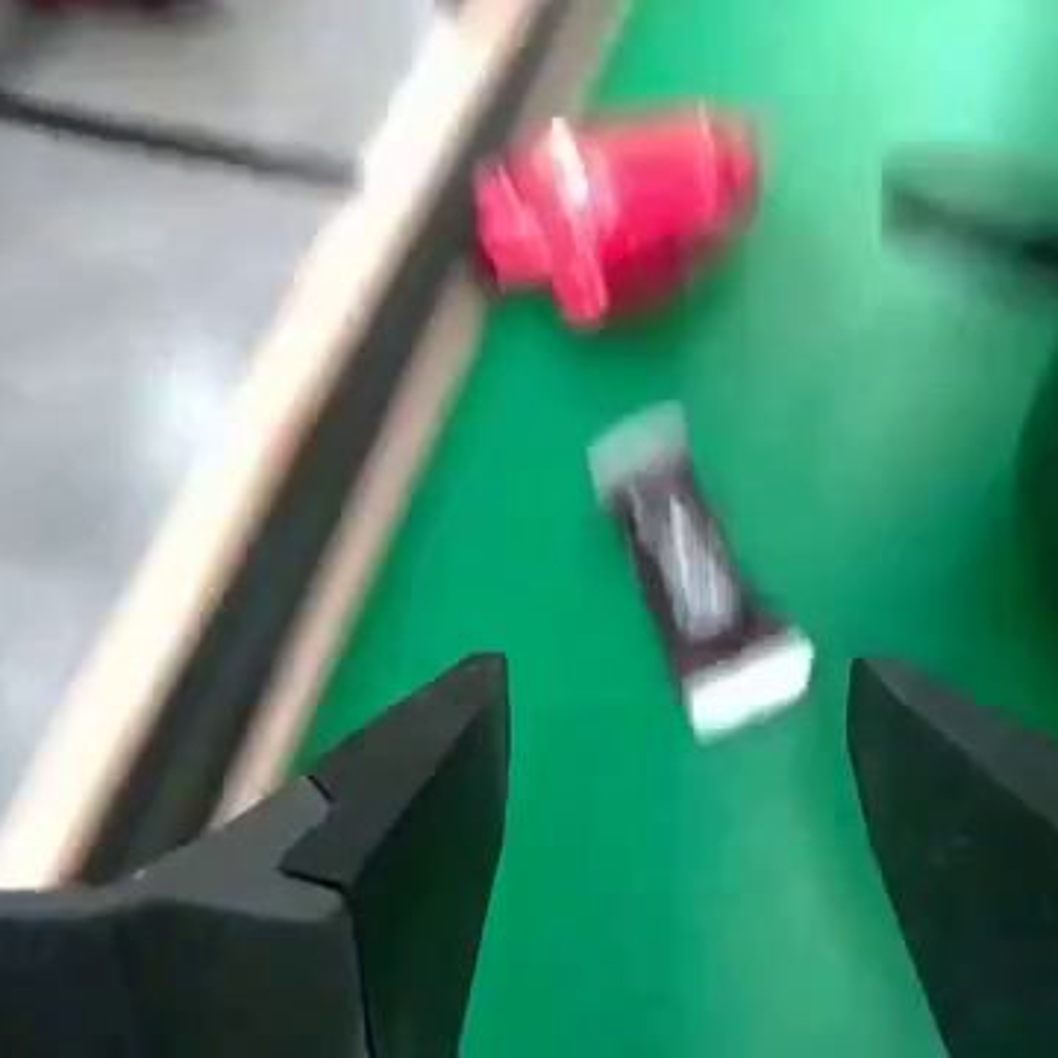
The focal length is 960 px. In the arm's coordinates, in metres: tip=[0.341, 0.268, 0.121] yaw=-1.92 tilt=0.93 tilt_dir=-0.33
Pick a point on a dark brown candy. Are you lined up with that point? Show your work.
Dark brown candy: pixel (695, 577)
Going straight down, the gripper lands at: (666, 923)
Offset right in the picture ≈ 0.010 m
Offset up in the picture ≈ 0.083 m
Picture right, in the arm's axes = (cos(yaw), sin(yaw)) = (cos(-1.92), sin(-1.92)) = (-0.342, -0.940)
Picture up, in the arm's axes = (-sin(yaw), cos(yaw)) = (0.940, -0.342)
Move = offset right × picture right + offset up × picture up = 0.010 × (-0.342, -0.940) + 0.083 × (0.940, -0.342) = (0.075, -0.038) m
New position = tip + move = (0.341, 0.268) + (0.075, -0.038) = (0.416, 0.230) m
Distance to move = √(0.075² + (-0.038)²) = 0.084 m
Lined up (within 0.02 m)? 0.084 ≥ 0.02, so no
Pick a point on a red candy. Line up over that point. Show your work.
Red candy: pixel (606, 201)
Going straight down, the gripper lands at: (666, 923)
Offset right in the picture ≈ -0.011 m
Offset up in the picture ≈ 0.198 m
Picture right, in the arm's axes = (cos(yaw), sin(yaw)) = (cos(-1.92), sin(-1.92)) = (-0.342, -0.940)
Picture up, in the arm's axes = (-sin(yaw), cos(yaw)) = (0.940, -0.342)
Move = offset right × picture right + offset up × picture up = -0.011 × (-0.342, -0.940) + 0.198 × (0.940, -0.342) = (0.190, -0.057) m
New position = tip + move = (0.341, 0.268) + (0.190, -0.057) = (0.531, 0.211) m
Distance to move = √(0.190² + (-0.057)²) = 0.198 m
Lined up to begin with (within 0.02 m)? 0.198 ≥ 0.02, so no
